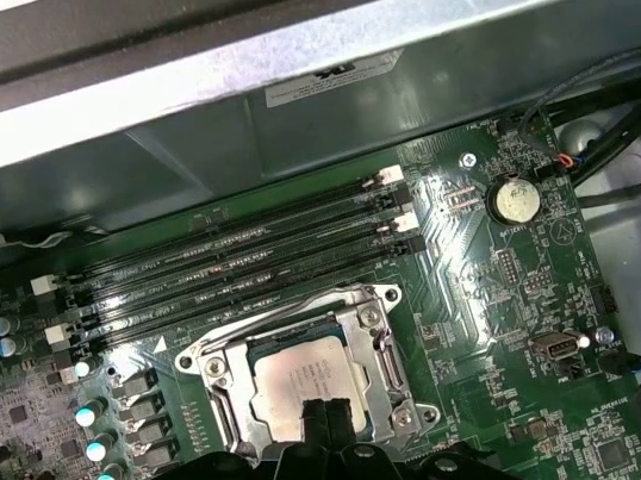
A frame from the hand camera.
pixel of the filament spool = not visible
distance camera to the cpu (centimetres) = 20
point (620, 371) range from camera (centimetres) = 21
estimated depth of point (201, 292) (centimetres) = 20
